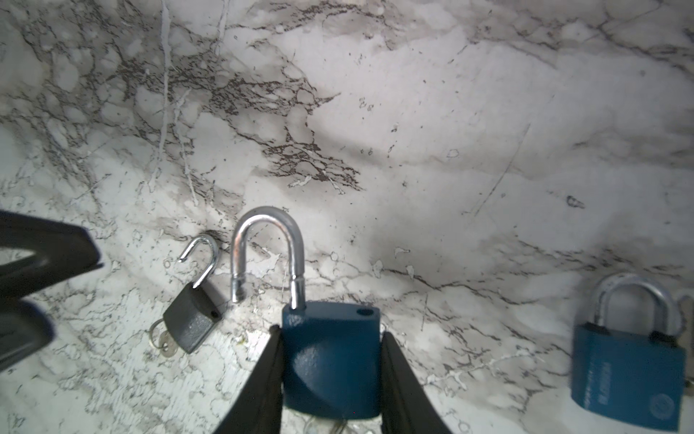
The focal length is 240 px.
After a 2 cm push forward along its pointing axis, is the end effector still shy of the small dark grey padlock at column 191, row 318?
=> Yes.
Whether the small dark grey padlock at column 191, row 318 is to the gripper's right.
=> No.
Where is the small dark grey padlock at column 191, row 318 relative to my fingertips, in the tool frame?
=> It's 3.6 in to the left, 1.6 in down and 1.9 in forward in the gripper's frame.
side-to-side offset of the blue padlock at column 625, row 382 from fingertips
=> From here, 5.1 in to the right.
